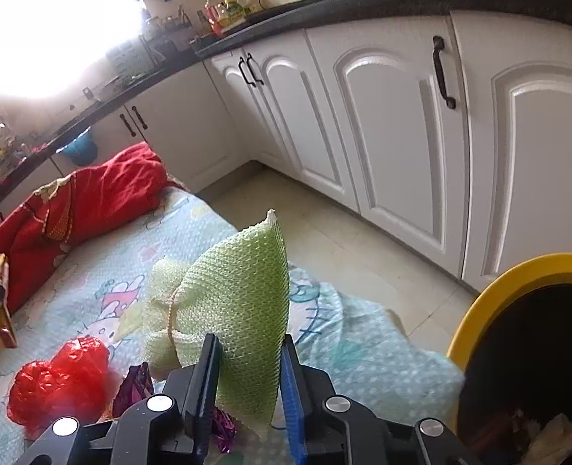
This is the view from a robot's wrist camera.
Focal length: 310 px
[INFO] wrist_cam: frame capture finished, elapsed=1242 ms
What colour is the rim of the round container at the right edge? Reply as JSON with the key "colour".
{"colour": "yellow"}
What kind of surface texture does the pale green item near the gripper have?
Ribbed, woven fabric
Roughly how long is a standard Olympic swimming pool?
50 metres
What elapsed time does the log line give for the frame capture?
The log line gives an elapsed time of 1242 ms.
Compared to pixel [311, 13], how much farther from the lens is pixel [327, 202]?
about 71.1 centimeters
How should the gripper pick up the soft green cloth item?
Pinch a fold gently and lift slowly
Tell me by how much pixel [109, 253] is farther from the camera than the crumpled red plastic bag @ [63, 386].
about 20.2 centimeters
which is nearer, the purple wrapper @ [137, 386] or pixel [88, 90]
the purple wrapper @ [137, 386]
